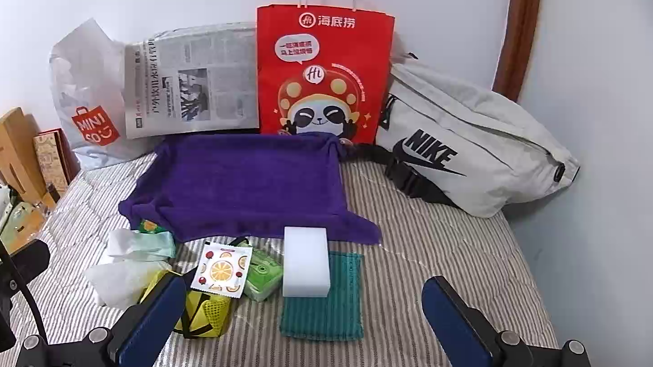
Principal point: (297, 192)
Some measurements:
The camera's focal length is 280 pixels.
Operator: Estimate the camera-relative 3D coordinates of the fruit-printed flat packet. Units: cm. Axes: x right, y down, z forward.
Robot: [-9.4, 8.3, 30.3]
